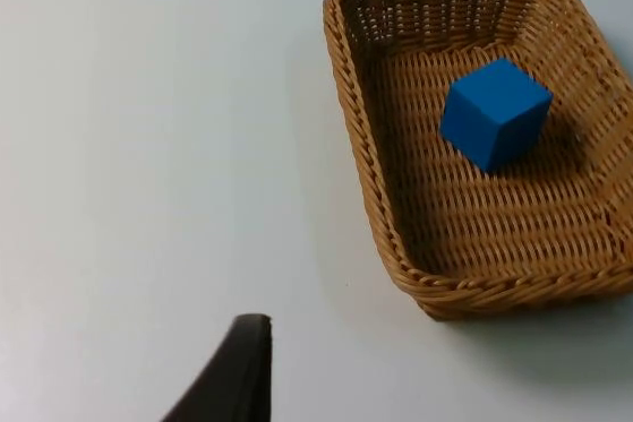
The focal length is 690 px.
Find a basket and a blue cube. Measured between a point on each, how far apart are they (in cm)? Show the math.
Basket: at (557, 229), depth ≈ 47.2 cm
Blue cube: at (497, 105), depth ≈ 47.2 cm
Gap across the image ≈ 9.3 cm
Depth gap = 47.2 - 47.2 = 0.0 cm
Distance = sqrt(gap across the image^2 + depth gap^2) = sqrt(9.3^2 + 0.0^2) = 9.3 cm
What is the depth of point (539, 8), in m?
0.571
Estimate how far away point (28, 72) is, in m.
0.593
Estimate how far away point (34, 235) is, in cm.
48.2
